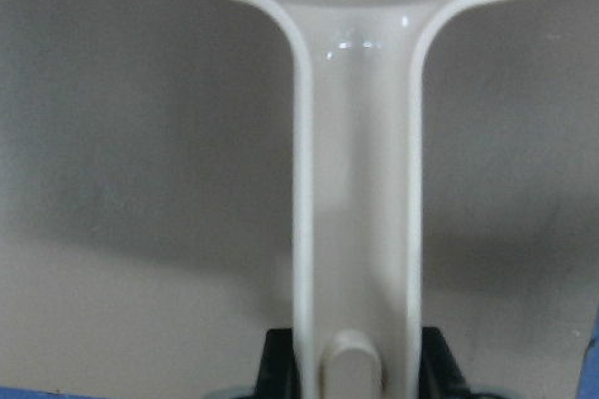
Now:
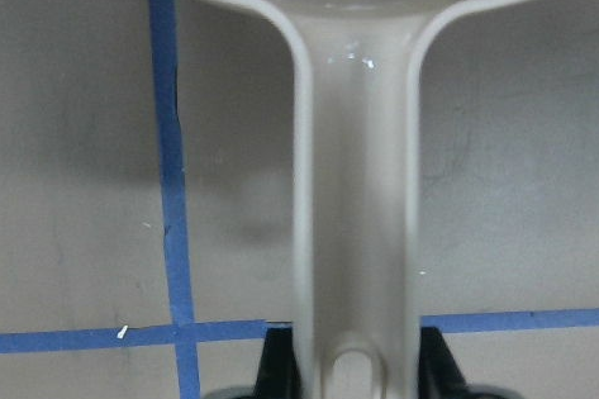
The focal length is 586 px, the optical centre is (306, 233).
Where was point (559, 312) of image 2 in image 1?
out of view
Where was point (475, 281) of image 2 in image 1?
out of view
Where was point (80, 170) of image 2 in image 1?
[528, 263]
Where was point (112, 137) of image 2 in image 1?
[571, 232]
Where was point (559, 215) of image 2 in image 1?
out of view
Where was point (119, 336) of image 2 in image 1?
out of view
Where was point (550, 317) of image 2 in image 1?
out of view
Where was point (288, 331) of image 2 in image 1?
on the gripper
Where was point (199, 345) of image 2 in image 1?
out of view
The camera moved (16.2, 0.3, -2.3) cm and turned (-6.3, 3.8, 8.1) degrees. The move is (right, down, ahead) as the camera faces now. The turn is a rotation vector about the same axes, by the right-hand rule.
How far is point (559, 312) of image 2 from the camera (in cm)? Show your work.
Same point in image 1: out of view, so can't triangulate
Depth ≈ 29.1 cm
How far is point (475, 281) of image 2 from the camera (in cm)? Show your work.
Same point in image 1: out of view, so can't triangulate
Depth ≈ 28.1 cm
